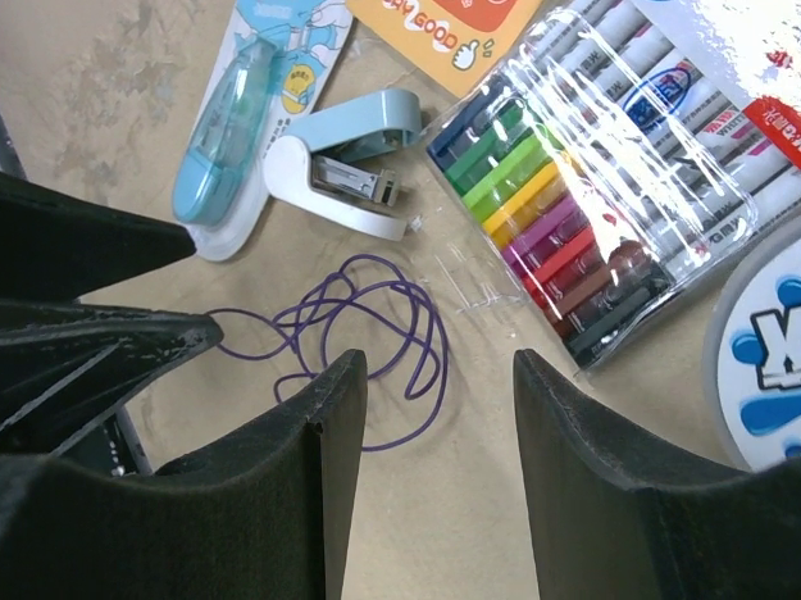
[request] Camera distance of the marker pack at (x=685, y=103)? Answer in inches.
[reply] That's 6.3in.
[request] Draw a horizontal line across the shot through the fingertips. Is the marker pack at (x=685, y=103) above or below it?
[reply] In the shot, the marker pack at (x=685, y=103) is above the fingertips.
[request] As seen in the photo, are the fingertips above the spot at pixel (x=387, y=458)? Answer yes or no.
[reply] Yes.
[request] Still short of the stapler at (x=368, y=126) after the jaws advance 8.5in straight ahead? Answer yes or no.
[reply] no
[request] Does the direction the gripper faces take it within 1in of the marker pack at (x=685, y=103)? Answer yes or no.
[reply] no
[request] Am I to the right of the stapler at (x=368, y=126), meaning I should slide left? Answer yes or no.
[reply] yes
